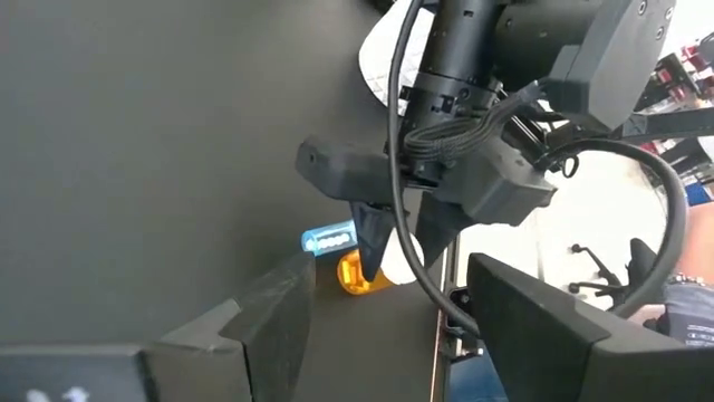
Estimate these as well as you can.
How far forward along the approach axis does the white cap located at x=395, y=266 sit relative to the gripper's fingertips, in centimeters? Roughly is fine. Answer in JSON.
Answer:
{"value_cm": 15}
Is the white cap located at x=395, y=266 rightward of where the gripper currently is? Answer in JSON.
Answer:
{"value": true}
